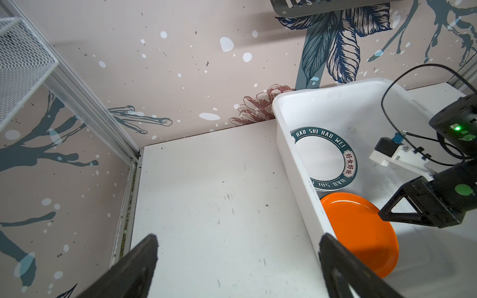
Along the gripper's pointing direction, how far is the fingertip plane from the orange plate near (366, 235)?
6.6 in
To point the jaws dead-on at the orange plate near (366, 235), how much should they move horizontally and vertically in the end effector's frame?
10.7 in to the right, 8.8 in down
